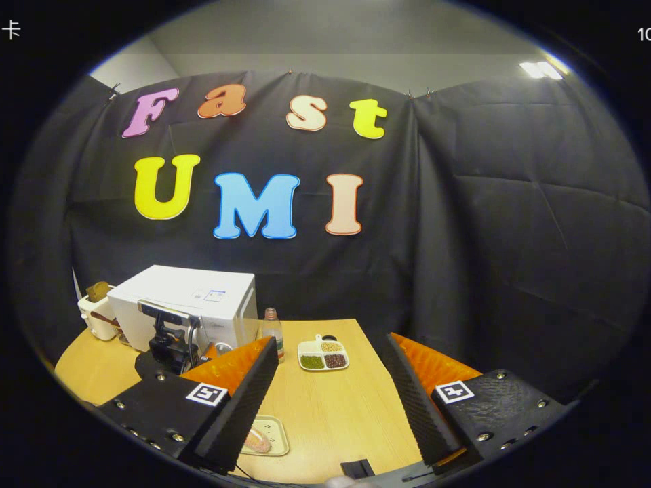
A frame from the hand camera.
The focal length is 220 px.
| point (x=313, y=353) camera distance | 0.603 m |
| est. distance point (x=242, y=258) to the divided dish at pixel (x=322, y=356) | 0.547 m |
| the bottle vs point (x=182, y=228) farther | point (x=182, y=228) |
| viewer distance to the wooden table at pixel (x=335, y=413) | 0.370 m |
